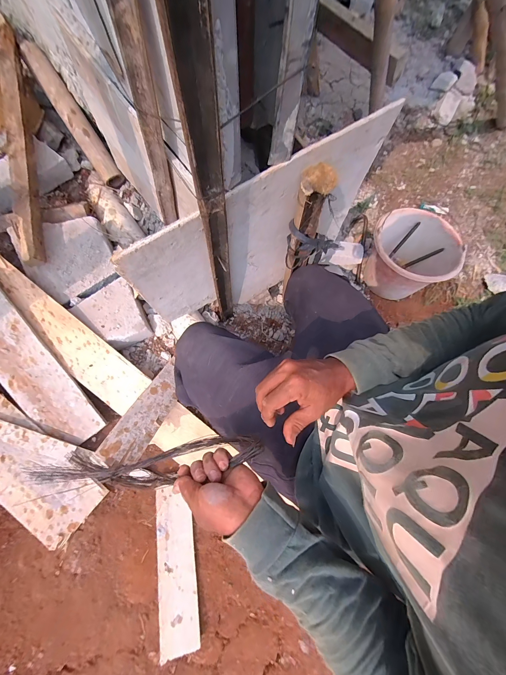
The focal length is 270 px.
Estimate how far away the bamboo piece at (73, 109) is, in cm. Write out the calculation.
Edges: (22, 39), (118, 187)
Actual size ≈ 47.5 cm
Apparent size = √((118 − 22)² + (187 − 39)²) = 176 px
Distance from the camera = focal length × actual size ÷ apparent size = 270 × 47.5 ÷ 176 = 72.9 cm
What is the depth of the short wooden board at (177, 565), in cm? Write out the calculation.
Edges: (172, 487), (176, 658)
Actual size ≈ 35.2 cm
Apparent size = √((176 − 172)² + (658 − 487)²) = 171 px
Distance from the camera = focal length × actual size ÷ apparent size = 270 × 35.2 ÷ 171 = 55.6 cm
